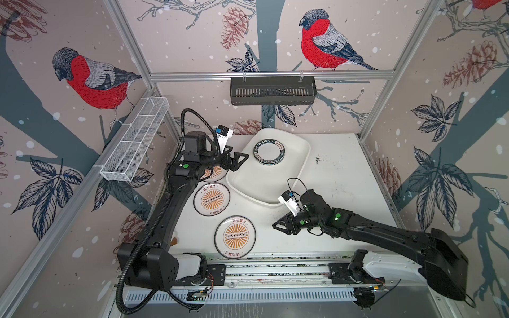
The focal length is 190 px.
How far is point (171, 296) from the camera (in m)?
0.697
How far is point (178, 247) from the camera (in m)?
0.846
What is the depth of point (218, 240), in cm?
82.9
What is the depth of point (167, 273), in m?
0.420
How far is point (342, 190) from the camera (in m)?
0.991
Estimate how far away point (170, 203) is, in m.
0.466
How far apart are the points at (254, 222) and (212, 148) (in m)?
0.410
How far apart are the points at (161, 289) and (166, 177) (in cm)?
25.2
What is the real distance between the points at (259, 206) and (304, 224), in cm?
30.7
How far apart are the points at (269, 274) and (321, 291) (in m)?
0.202
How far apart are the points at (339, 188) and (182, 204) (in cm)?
78.9
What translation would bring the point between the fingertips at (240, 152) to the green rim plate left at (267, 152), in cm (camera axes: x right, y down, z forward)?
11.9, -0.2, 36.6
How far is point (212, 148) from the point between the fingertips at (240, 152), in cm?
10.9
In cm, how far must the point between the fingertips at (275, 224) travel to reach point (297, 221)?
11.0
